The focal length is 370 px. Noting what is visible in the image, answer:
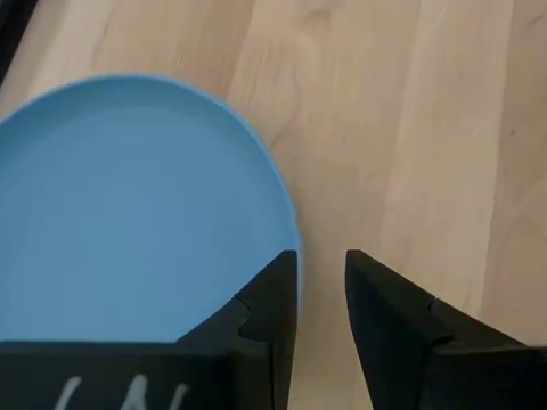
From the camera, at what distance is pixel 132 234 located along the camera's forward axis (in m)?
0.194

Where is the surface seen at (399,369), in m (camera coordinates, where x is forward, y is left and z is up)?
(0.068, -0.024, -0.031)

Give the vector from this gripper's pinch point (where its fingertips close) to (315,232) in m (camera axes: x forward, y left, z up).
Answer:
(0.067, -0.005, 0.007)

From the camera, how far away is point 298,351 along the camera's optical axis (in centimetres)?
16.4

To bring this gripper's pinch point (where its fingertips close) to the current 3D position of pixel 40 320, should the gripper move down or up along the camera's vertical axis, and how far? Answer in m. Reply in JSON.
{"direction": "down", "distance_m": 0.039}

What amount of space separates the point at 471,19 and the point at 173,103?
0.521 ft

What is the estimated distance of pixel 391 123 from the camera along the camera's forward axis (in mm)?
181

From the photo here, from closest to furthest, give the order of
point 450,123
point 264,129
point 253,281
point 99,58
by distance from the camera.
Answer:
point 253,281, point 450,123, point 264,129, point 99,58

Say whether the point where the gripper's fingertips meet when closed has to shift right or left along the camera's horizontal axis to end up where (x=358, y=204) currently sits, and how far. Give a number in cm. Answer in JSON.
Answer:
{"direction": "right", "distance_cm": 2.6}

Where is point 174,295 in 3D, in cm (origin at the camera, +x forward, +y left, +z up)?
(18.1, 4.8, -4.4)

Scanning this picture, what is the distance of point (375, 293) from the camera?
0.079m

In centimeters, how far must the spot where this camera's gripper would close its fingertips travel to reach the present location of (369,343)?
2.8

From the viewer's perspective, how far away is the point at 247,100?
0.664 feet

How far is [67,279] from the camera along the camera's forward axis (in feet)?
0.642

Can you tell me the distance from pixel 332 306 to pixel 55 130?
173mm

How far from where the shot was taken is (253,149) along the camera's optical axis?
0.573 ft

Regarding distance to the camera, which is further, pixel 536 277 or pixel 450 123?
pixel 450 123

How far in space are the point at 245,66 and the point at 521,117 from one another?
143 millimetres

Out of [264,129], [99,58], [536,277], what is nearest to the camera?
[536,277]

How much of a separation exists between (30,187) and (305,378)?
0.177m

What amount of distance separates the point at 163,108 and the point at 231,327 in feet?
0.516

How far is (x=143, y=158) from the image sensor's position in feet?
0.648

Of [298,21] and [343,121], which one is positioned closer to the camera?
[343,121]

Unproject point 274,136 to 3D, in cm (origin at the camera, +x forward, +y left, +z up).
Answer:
(19.4, 0.0, 3.6)

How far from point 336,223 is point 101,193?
12.6cm

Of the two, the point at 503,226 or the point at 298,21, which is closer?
the point at 503,226

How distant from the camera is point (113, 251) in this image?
19.4 centimetres
